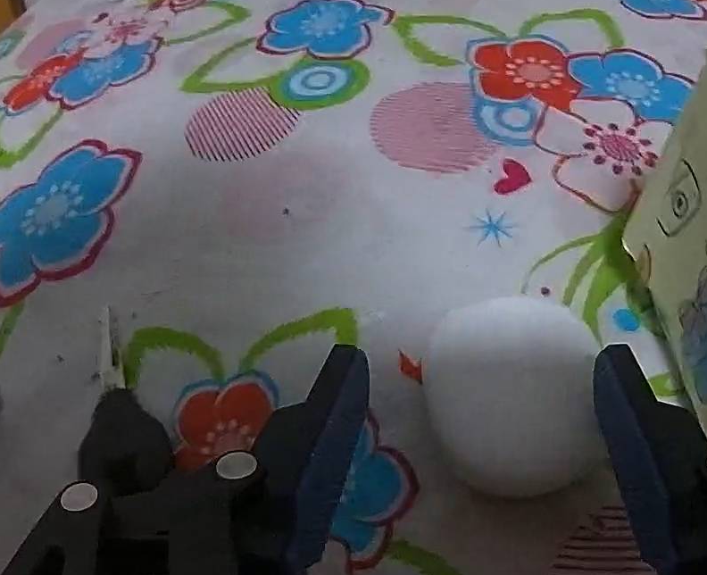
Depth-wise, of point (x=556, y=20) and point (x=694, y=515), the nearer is point (x=694, y=515).
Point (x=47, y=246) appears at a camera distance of 20.2 centimetres.
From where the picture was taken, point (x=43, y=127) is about 26.2 centimetres away.
